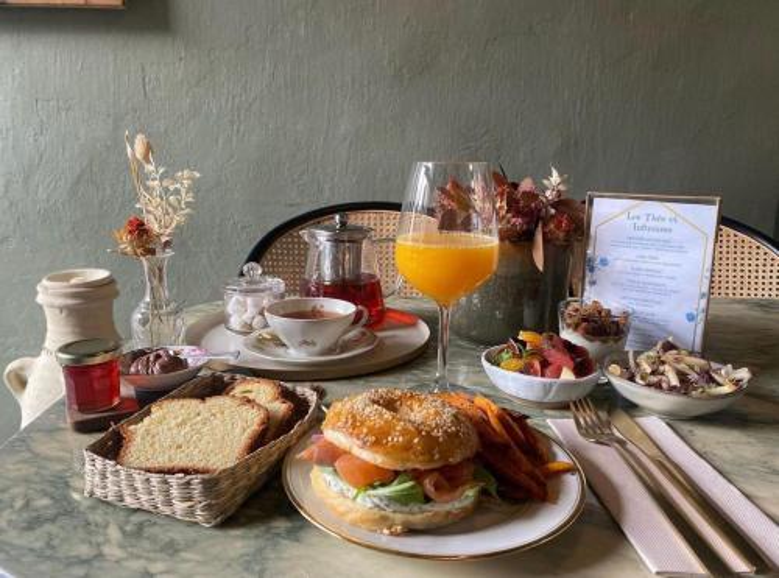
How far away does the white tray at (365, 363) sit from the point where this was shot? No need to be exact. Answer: ~101 cm
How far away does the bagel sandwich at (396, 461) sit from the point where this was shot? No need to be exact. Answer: ~68 cm
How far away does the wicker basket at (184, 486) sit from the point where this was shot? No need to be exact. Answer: ~68 cm
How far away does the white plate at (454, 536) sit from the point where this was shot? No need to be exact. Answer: ~66 cm
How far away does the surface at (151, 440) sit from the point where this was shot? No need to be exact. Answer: ~76 cm
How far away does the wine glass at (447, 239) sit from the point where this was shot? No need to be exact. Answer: ~95 cm
